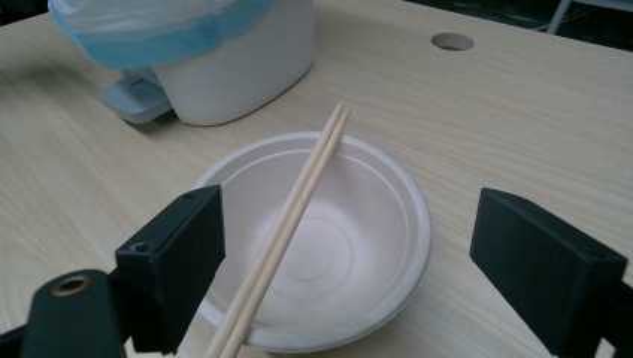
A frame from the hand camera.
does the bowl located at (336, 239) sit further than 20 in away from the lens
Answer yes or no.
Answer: no
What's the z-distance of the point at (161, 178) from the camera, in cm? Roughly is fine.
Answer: That's 25 cm.
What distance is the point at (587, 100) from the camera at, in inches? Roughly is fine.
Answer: That's 12 in.
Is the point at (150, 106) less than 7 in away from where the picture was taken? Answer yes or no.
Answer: no
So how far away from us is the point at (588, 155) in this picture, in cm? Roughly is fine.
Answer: Estimated at 25 cm.
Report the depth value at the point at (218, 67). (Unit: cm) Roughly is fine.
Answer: The depth is 25 cm.
